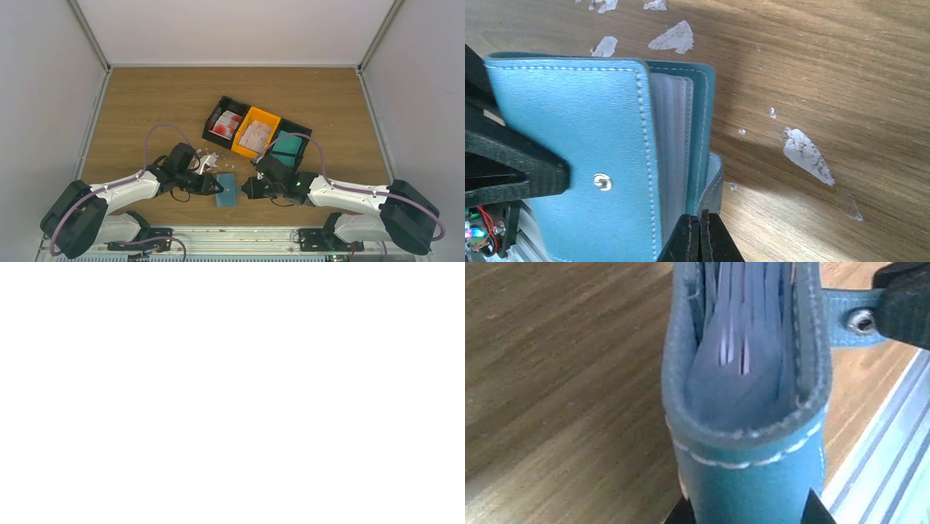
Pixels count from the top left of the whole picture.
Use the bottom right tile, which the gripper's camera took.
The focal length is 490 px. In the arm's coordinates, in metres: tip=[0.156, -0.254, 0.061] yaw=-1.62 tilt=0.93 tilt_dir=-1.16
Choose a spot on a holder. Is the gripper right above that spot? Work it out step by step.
Holder: at (747, 406)
Spot straight below the gripper: (593, 456)
Error right in the picture ≈ -0.022 m (measured in the arm's xy plane; from this camera angle, the point appears right of the landing spot)
Error up in the picture ≈ 0.027 m
Picture right, in the arm's axes = (cos(yaw), sin(yaw)) = (cos(-1.62), sin(-1.62)) = (-0.049, -0.999)
Picture up, in the arm's axes = (-sin(yaw), cos(yaw)) = (0.999, -0.049)
Move = error right * picture right + error up * picture up = -0.022 * (-0.049, -0.999) + 0.027 * (0.999, -0.049) = (0.028, 0.021) m
New position = tip + move = (0.156, -0.254) + (0.028, 0.021) = (0.184, -0.233) m
Length of the move = sqrt(0.028^2 + 0.021^2) = 0.035 m
Lined up (within 0.02 m)? 0.035 >= 0.02, so no
